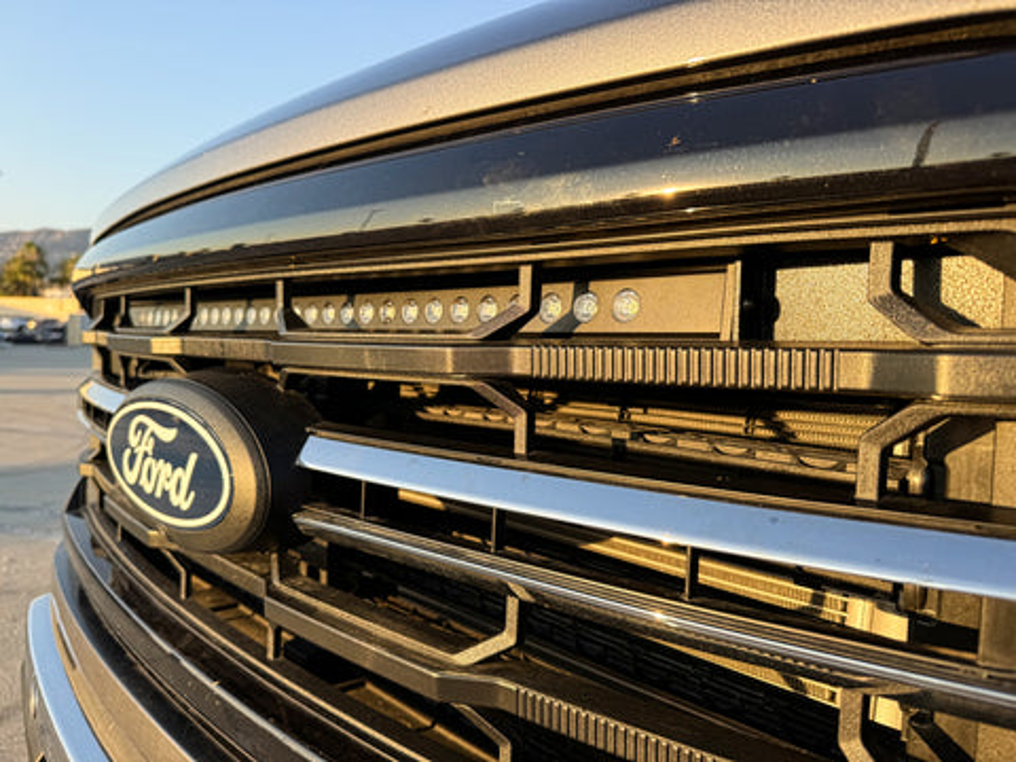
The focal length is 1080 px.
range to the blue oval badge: 1.007 m
